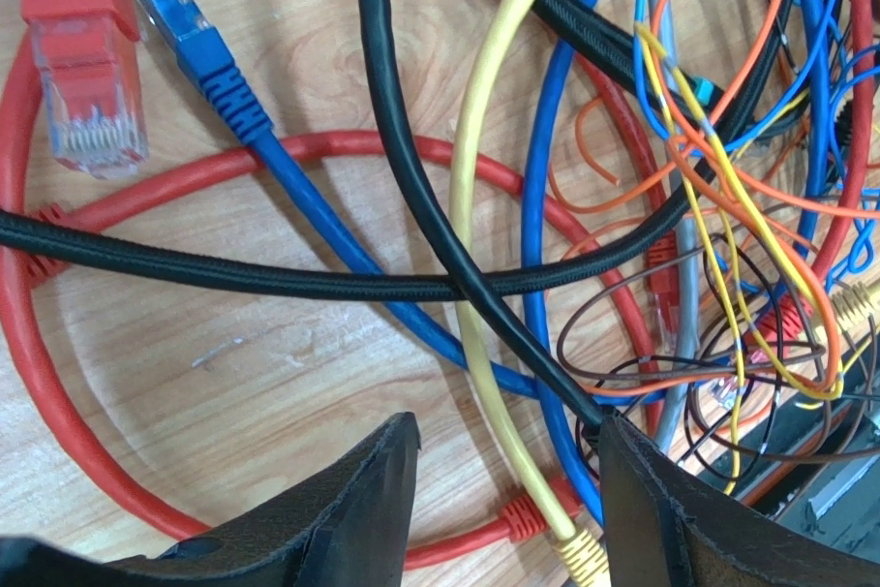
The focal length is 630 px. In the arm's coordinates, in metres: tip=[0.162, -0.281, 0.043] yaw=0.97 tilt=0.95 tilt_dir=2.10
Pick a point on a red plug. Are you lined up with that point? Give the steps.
Red plug: at (86, 87)
Spot straight below the gripper: (444, 415)
Gap right in the image ≈ -0.082 m
Gap up in the image ≈ 0.061 m
Image right, in the arm's axes = (cos(yaw), sin(yaw)) = (cos(0.97), sin(0.97)) = (0.565, 0.825)
Image up, in the arm's axes = (-sin(yaw), cos(yaw)) = (-0.825, 0.565)
Move = gap right * image right + gap up * image up = -0.082 * (0.565, 0.825) + 0.061 * (-0.825, 0.565) = (-0.097, -0.033) m
Target = tip + move = (0.162, -0.281) + (-0.097, -0.033) = (0.065, -0.314) m
Distance to move = sqrt((-0.097)^2 + (-0.033)^2) = 0.102 m
Lined up (within 0.02 m)? 0.102 >= 0.02, so no
